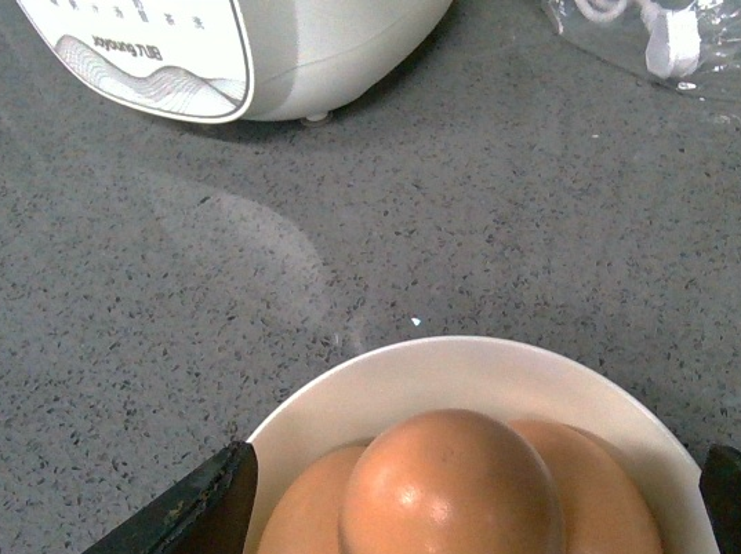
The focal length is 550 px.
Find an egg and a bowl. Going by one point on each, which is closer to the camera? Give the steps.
Egg: at (450, 516), depth ≈ 8.8 cm
Bowl: at (505, 379), depth ≈ 14.8 cm
Compare the depths: 8.8 < 14.8
Closer: egg
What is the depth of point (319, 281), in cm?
23.5
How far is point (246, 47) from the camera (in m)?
0.232
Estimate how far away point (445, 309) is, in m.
0.220
